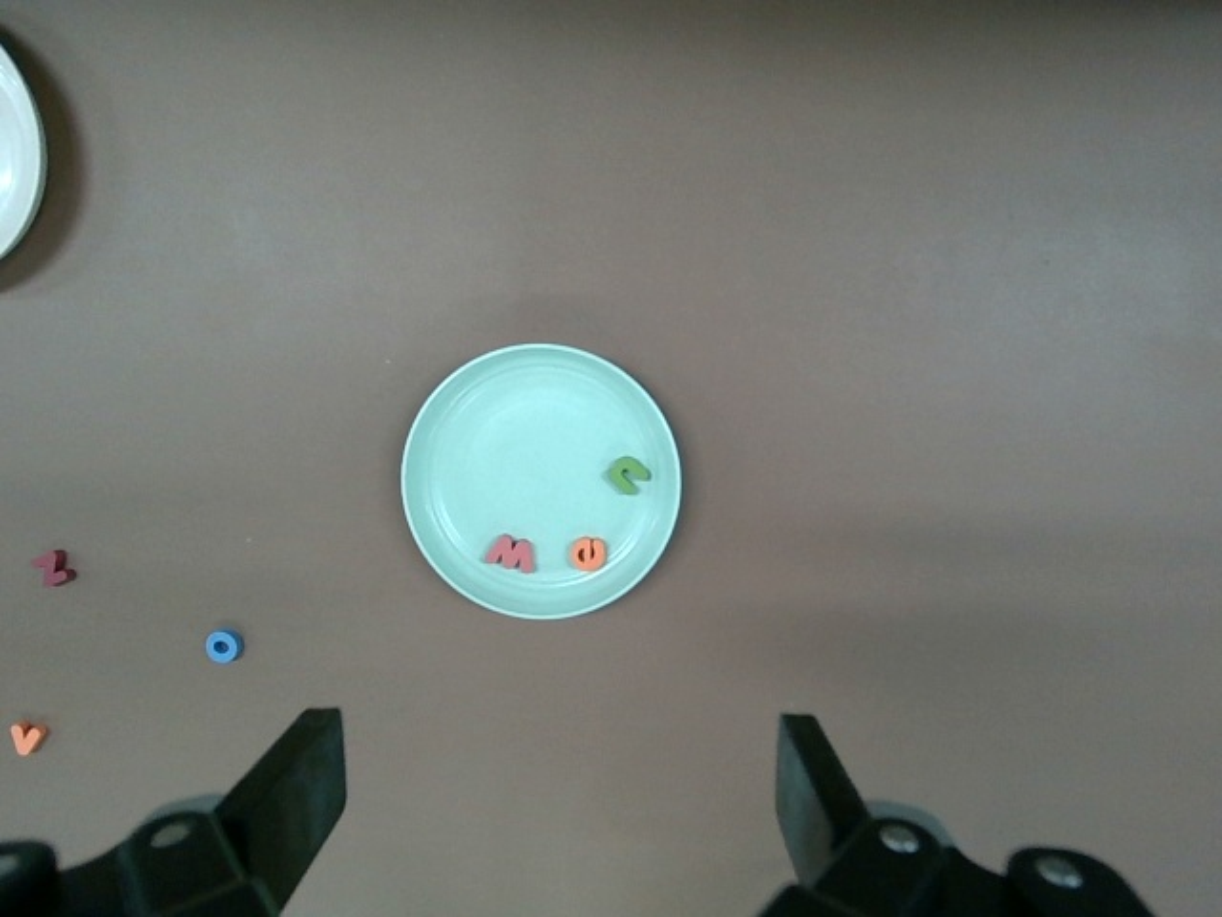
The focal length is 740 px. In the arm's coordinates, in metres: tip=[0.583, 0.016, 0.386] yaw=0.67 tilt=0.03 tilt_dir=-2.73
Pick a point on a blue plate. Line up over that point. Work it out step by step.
Blue plate: at (516, 444)
Where the gripper would land: (609, 486)
Error right in the image ≈ -0.067 m
Error up in the image ≈ 0.031 m
Image right, in the arm's axes = (cos(yaw), sin(yaw)) = (cos(0.67), sin(0.67)) = (0.784, 0.621)
Image up, in the arm's axes = (-sin(yaw), cos(yaw)) = (-0.621, 0.784)
Move = error right · image right + error up · image up = -0.067 · (0.784, 0.621) + 0.031 · (-0.621, 0.784) = (-0.072, -0.017) m
Target = tip + move = (0.583, 0.016) + (-0.072, -0.017) = (0.511, -0.001) m
Length of the move = √((-0.072)² + (-0.017)²) = 0.074 m
Lined up before the move (within 0.02 m)? 0.074 ≥ 0.02, so no
